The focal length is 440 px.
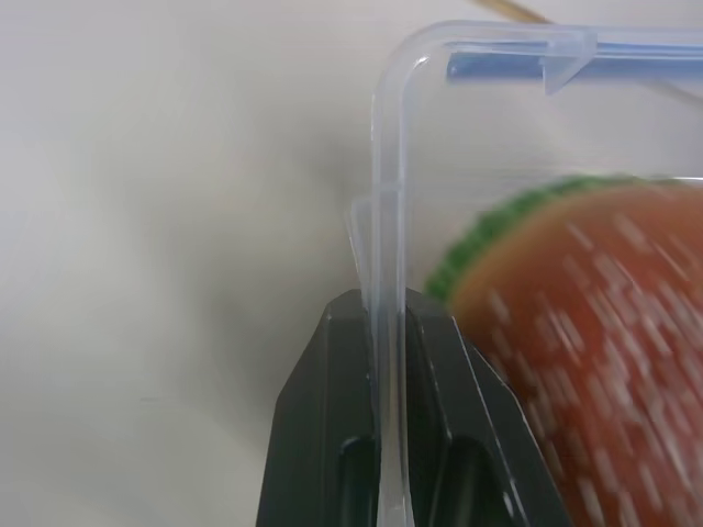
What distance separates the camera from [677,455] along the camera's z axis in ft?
0.216

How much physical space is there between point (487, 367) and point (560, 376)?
0.048 ft

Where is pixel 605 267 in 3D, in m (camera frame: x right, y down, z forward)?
(0.044, 0.000, 0.074)

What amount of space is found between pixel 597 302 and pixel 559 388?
0.62 inches

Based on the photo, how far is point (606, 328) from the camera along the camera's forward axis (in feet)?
0.230

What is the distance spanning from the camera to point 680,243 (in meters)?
0.074

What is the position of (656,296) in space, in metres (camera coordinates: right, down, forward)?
(0.050, 0.005, 0.071)

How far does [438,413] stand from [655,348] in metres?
0.039

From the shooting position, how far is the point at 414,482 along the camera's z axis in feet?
0.219

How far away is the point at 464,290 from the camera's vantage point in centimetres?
9.2

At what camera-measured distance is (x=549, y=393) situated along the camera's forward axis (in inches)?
2.81

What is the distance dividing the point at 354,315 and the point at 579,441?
0.137 ft

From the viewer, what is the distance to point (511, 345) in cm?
7.6

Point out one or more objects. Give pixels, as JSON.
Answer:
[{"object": "food container", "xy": [493, 220]}]

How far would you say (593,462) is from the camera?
6.8 cm
